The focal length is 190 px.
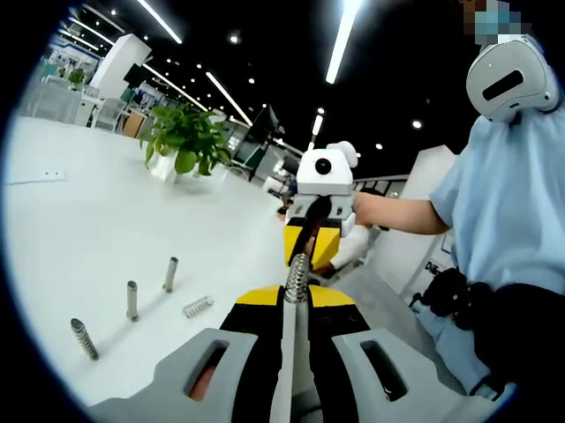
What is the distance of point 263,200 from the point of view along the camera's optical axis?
1.294m

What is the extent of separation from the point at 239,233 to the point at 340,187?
1.271 feet

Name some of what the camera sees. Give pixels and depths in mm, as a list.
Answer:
- loose spring [199, 305]: 205 mm
- held spring [297, 278]: 125 mm

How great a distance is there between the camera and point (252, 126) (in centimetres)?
164.2

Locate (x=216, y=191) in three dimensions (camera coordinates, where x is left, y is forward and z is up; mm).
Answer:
(354, 845, 69)

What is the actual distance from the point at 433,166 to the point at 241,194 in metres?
2.605

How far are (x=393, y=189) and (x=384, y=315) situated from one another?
4.643 metres

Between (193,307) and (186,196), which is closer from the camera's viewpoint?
(193,307)

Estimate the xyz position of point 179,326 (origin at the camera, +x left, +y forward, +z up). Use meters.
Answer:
(0.134, 0.161, -0.146)

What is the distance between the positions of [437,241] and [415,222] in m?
1.957

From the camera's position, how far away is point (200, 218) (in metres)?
0.484

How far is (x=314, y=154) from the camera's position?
241mm

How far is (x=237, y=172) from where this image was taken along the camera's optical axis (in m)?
1.778

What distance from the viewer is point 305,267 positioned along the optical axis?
136 millimetres

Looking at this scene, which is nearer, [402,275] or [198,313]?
[198,313]

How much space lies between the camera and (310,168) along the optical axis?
0.246 meters

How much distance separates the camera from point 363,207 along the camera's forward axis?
33.0 centimetres

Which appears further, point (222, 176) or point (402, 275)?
point (402, 275)
